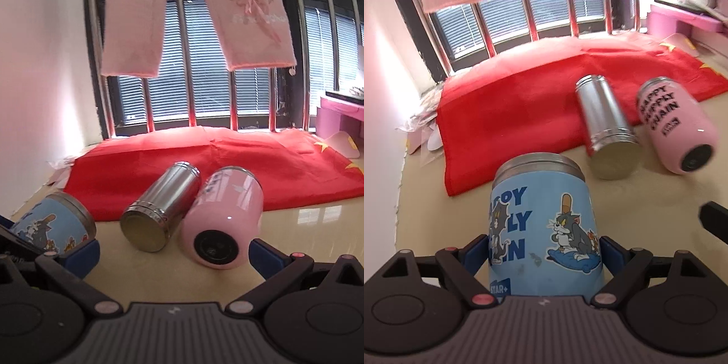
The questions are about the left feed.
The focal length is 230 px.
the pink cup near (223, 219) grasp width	2.9 inches
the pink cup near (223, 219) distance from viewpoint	8.0 inches
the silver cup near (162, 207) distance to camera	10.4 inches
